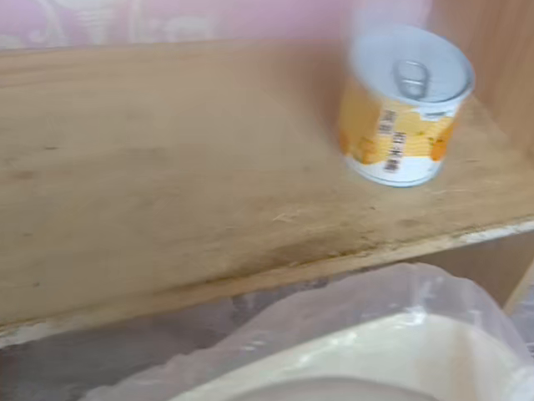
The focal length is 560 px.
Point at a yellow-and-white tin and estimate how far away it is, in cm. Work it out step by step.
Position in the image: (409, 88)
Edges: (392, 184), (418, 28)
Size in the image = √((418 - 392)² + (184 - 28)²) = 158 px
Actual size ≈ 9.2 cm
Distance = focal length × actual size / size in the image = 560 × 9.2 / 158 = 32.6 cm
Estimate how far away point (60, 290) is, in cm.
26.0
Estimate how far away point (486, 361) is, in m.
0.212
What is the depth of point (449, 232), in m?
0.330
